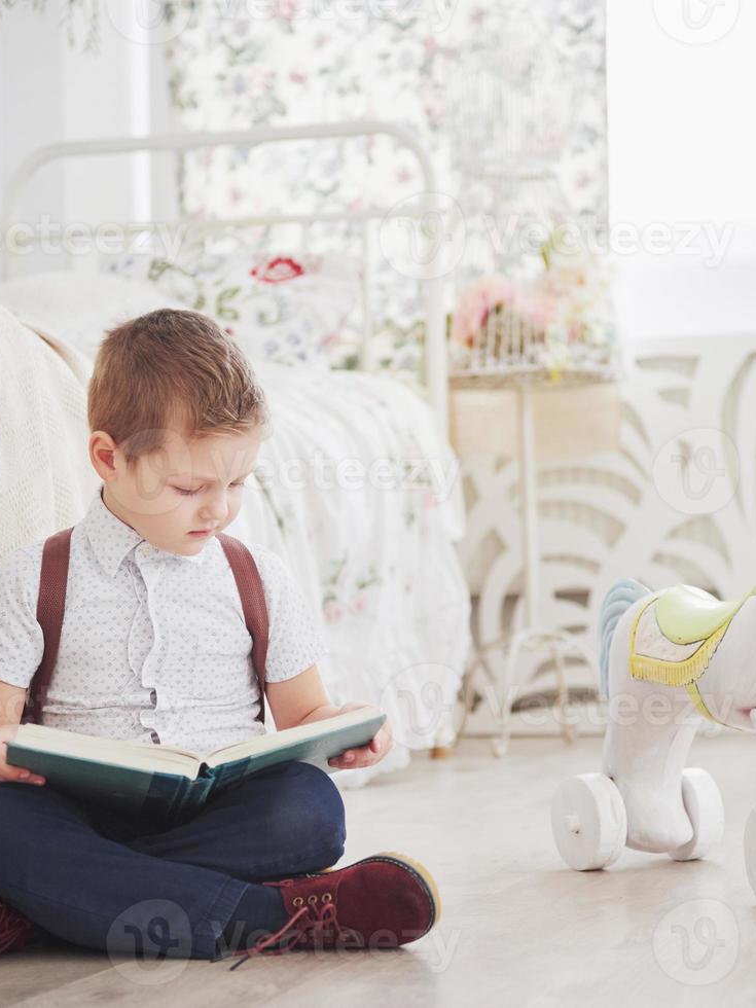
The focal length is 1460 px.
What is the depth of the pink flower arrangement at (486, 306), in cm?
270.9
